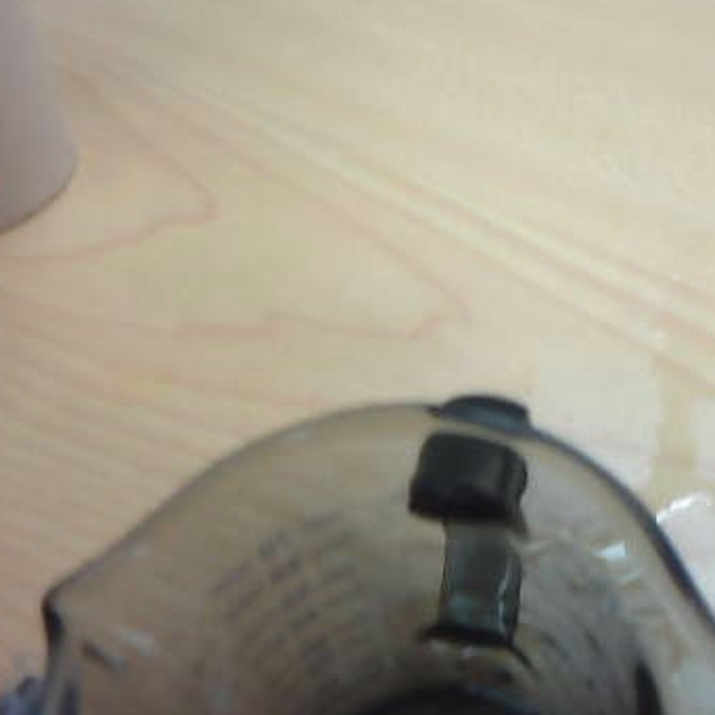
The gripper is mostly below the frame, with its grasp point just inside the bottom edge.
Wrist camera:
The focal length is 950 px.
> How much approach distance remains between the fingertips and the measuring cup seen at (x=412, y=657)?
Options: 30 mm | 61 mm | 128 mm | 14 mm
30 mm
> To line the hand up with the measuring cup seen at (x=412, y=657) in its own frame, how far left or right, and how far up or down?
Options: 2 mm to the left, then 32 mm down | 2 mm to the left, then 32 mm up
2 mm to the left, then 32 mm down
